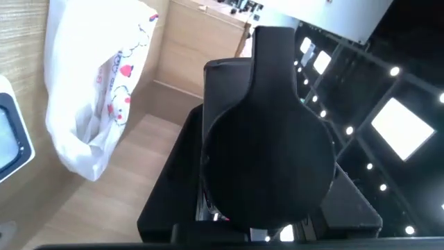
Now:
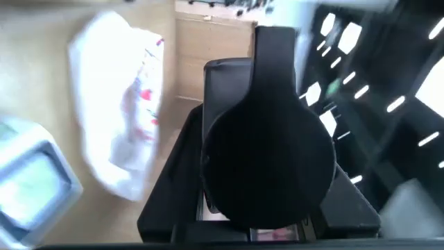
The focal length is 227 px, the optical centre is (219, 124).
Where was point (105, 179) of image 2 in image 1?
[63, 152]
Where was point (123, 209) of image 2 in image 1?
[76, 188]
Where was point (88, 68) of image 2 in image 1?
[70, 26]
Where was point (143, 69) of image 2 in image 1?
[130, 43]
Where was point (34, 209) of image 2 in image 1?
out of view
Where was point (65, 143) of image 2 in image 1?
[25, 104]
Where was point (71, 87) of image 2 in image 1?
[45, 43]
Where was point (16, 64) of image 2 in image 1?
out of view
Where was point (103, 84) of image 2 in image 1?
[84, 48]
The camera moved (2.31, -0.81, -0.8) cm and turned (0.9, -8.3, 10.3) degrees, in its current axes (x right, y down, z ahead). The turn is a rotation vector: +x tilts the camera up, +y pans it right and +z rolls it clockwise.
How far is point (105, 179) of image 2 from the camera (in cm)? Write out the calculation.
Match in image 1: (63, 152)
Lens distortion: small
Without the rotation = (63, 152) rotated by (-0.9, 8.3, -10.3) degrees = (114, 176)
Parallax in x = 114 − 105 = 9 px, too small to triangulate
Depth ≈ 41.4 cm
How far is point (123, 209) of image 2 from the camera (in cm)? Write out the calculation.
Match in image 1: (76, 188)
Lens distortion: small
Without the rotation = (76, 188) rotated by (-0.9, 8.3, -10.3) degrees = (130, 207)
Parallax in x = 130 − 123 = 7 px, too small to triangulate
Depth ≈ 59.8 cm
